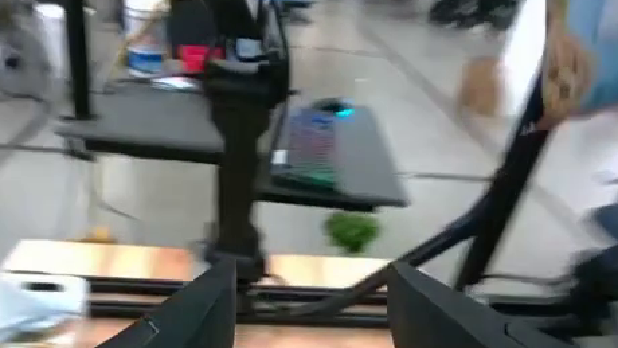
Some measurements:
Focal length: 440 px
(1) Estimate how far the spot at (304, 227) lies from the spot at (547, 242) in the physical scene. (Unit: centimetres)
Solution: 136.1 centimetres
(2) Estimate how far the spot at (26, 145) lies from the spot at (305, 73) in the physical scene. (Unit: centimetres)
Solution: 274.4 centimetres
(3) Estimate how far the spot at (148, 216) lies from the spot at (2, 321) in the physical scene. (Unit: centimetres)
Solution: 169.7 centimetres
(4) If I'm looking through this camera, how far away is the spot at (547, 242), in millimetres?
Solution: 2475 millimetres
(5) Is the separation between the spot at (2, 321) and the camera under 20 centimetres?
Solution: No
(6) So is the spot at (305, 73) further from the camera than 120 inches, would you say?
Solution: Yes
